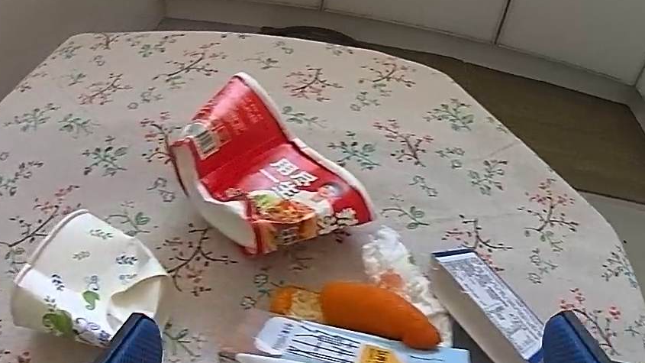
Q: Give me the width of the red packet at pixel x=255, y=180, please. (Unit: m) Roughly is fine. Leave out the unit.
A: 0.11
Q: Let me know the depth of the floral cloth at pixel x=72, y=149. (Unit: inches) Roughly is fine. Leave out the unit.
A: 13
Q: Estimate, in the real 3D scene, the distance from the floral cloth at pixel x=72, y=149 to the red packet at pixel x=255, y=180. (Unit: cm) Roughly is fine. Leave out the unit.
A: 17
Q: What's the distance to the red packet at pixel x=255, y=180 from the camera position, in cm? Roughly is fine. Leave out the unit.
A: 31
